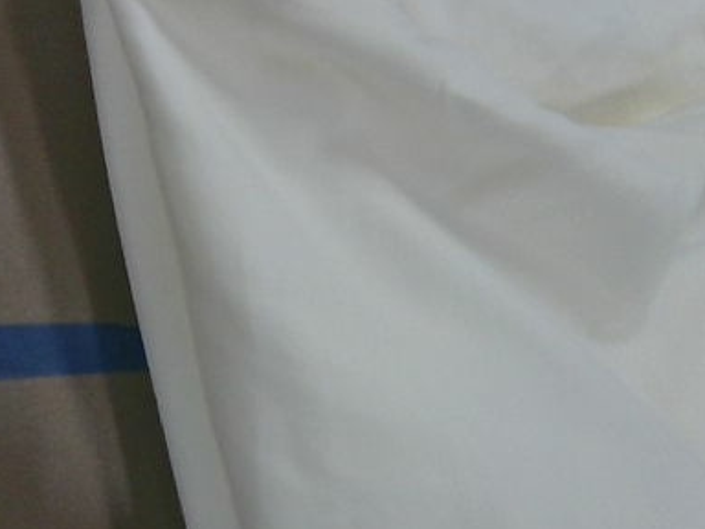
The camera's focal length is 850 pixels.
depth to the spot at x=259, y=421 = 17.0 cm
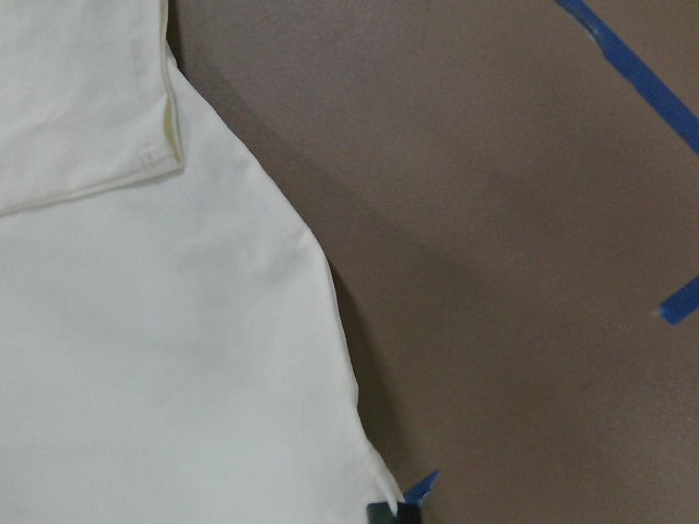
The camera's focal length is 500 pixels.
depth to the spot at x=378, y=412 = 23.4 cm
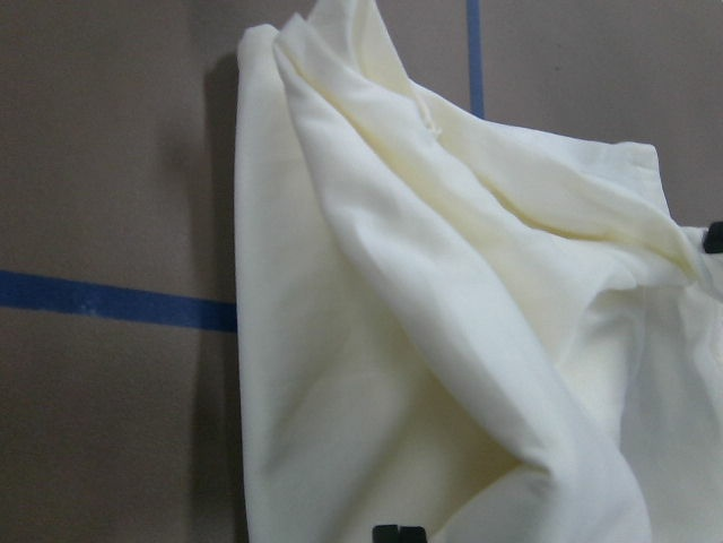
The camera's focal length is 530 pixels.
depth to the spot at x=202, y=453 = 16.3 cm
